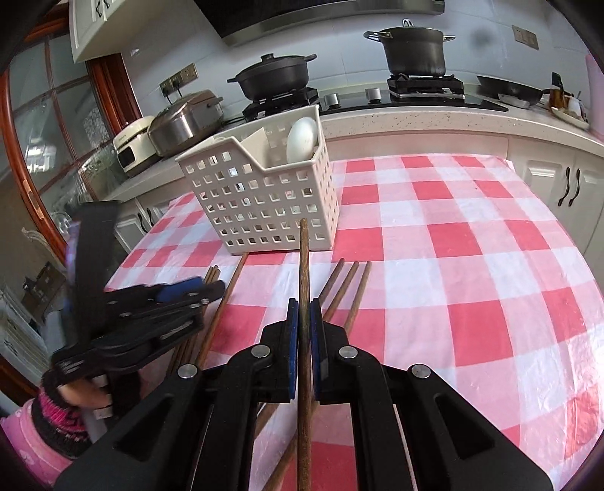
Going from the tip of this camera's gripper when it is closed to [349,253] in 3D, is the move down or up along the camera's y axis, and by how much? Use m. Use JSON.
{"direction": "up", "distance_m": 0.033}

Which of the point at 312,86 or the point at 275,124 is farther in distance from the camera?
the point at 312,86

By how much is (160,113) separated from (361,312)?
97.6 centimetres

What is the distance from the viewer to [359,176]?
389 mm

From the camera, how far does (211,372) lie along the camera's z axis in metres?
0.071

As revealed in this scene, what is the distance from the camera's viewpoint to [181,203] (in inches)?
21.93

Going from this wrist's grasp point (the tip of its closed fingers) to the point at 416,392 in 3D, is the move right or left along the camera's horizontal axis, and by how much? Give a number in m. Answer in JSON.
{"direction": "right", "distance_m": 0.035}

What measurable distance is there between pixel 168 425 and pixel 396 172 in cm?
42.2

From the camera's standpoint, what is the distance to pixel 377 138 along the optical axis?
1.345 ft

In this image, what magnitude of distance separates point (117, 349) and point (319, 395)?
0.114 metres

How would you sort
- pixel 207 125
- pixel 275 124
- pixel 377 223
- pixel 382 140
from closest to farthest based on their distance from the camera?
pixel 275 124
pixel 377 223
pixel 382 140
pixel 207 125

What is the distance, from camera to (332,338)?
91 mm

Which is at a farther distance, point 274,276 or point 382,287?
point 274,276

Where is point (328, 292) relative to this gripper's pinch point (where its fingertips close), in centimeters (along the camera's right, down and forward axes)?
(2.3, 0.4, 8.8)

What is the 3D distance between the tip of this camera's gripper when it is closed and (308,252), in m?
0.053

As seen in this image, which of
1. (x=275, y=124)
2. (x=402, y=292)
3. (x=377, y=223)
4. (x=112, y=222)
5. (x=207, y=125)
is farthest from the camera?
(x=207, y=125)

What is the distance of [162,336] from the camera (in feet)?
0.394

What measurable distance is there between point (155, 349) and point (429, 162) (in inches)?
18.73

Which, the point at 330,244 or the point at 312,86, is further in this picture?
the point at 312,86

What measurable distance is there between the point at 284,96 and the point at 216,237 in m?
0.505

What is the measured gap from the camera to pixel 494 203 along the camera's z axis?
243mm

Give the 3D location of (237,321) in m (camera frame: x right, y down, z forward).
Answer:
(-0.066, 0.071, 0.219)

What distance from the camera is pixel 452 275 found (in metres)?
0.190

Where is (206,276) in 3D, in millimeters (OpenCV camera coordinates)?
(-124, 34, 280)

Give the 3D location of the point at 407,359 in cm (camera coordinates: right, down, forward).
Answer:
(7.8, 8.2, 14.8)

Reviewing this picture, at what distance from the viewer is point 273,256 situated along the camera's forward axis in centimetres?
28.1

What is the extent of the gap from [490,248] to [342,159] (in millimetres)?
353
